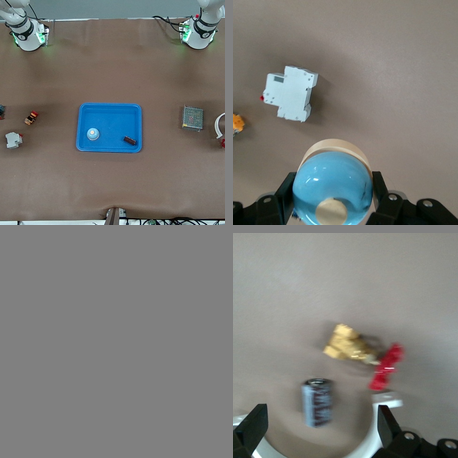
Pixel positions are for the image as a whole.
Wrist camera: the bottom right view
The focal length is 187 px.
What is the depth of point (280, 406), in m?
0.229
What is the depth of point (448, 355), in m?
0.206
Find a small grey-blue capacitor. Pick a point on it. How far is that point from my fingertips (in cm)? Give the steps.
Where the fingertips would meet: pixel (322, 414), depth ≈ 16.4 cm
Small grey-blue capacitor: pixel (318, 402), depth ≈ 20.2 cm
Forward = object depth - fingertip depth = 20.2 - 16.4 = 3.8 cm
Right of the fingertips ≈ -0.7 cm
Down from the fingertips ≈ 0.1 cm
Distance = sqrt(forward^2 + right^2 + down^2) = sqrt(3.8^2 + (-0.7)^2 + 0.1^2) = 3.9 cm
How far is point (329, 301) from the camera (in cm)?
20.8
